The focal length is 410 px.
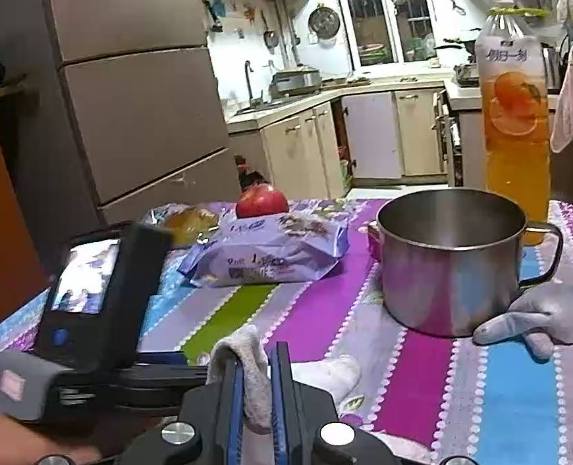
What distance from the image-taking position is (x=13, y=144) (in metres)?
0.928

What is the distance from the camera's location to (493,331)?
29.1 centimetres

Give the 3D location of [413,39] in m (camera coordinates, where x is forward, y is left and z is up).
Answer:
(3.041, -1.099, 1.639)

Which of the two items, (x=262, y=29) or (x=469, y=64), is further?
(x=262, y=29)

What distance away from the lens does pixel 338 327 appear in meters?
0.361

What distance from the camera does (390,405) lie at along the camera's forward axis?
26.3 centimetres

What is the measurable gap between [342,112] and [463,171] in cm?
165.0

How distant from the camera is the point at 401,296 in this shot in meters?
0.335

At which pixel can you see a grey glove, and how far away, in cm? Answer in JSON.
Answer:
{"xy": [555, 310], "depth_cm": 26.3}

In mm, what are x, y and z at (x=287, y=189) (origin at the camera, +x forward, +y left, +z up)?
(1913, -6, 206)

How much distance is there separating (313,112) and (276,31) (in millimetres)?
1269

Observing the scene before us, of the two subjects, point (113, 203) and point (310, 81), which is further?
point (310, 81)

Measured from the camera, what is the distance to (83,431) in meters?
0.146

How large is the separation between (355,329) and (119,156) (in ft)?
2.556

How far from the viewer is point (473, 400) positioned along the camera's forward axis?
9.81 inches

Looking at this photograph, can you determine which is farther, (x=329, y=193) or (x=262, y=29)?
(x=262, y=29)

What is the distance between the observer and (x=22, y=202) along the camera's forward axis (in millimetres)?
1016

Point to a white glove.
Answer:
(255,375)

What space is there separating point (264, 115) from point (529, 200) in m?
1.492
